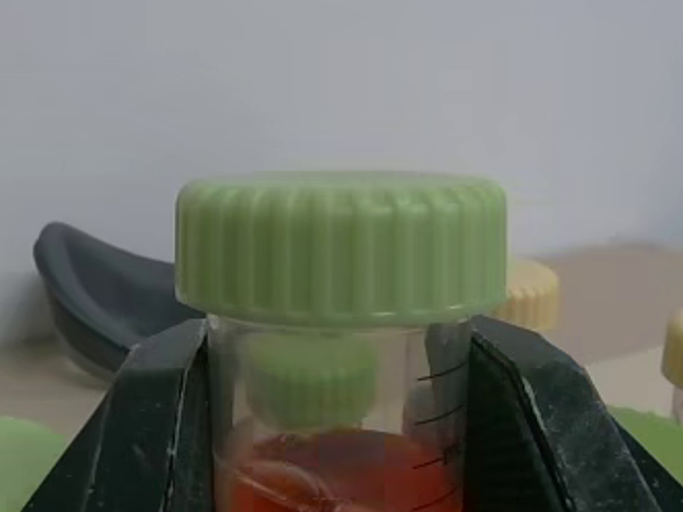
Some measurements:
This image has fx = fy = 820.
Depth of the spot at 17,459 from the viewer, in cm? It's 12.5 cm away.
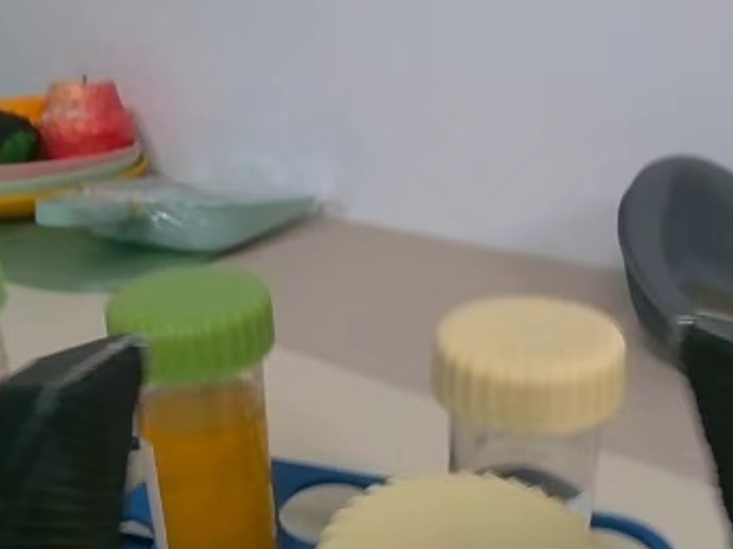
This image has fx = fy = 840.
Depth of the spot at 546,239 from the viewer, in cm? It's 52.8 cm away.
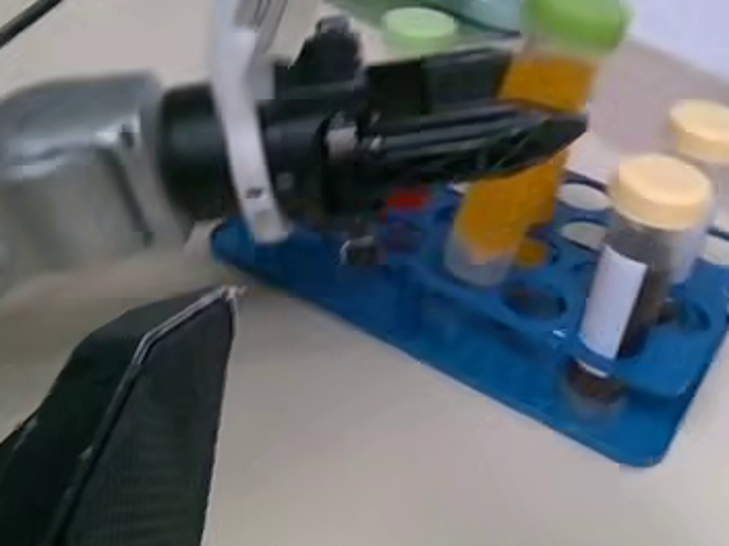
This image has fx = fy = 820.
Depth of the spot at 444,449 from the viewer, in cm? It's 32.5 cm away.
